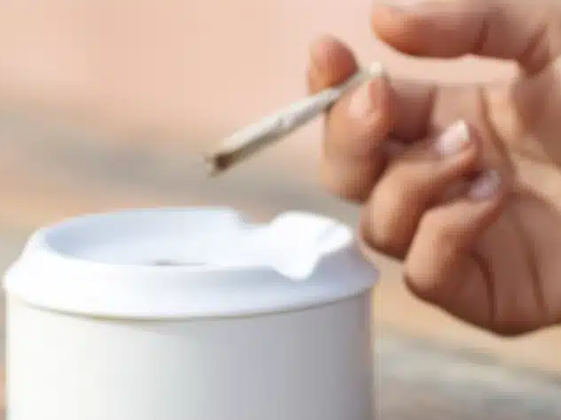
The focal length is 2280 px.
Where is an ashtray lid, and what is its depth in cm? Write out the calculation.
Position in the image: (187, 264)
Edges: (11, 267), (370, 264)
Size in pixels = √((370 − 11)² + (267 − 264)²) = 359 px
Actual size ≈ 10.5 cm
Depth = focal length × actual size / size in pixels = 2280 × 10.5 / 359 = 66.7 cm
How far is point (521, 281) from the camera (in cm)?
82.1
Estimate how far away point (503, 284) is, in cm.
81.7
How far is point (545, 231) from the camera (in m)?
0.823
